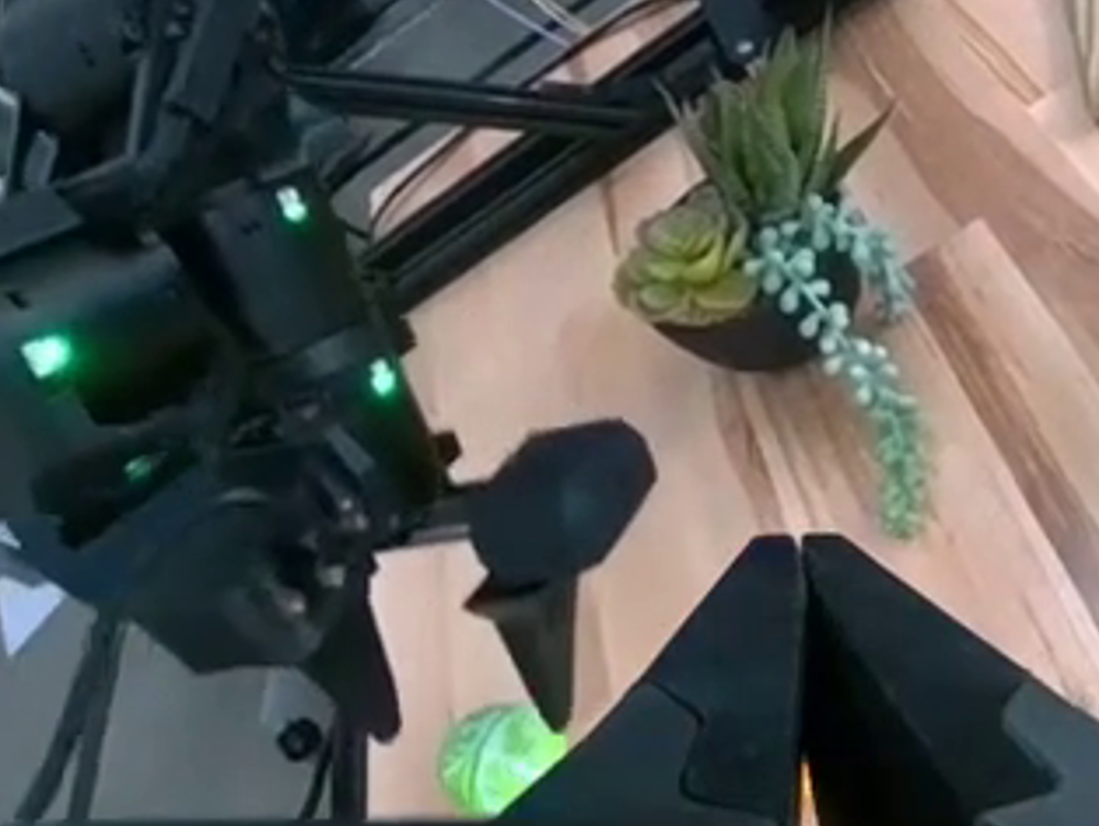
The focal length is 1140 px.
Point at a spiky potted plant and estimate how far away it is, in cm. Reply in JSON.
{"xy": [754, 267], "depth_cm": 46.6}
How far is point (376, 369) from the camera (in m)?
0.305
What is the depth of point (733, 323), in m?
0.481
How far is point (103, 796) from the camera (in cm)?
221.5
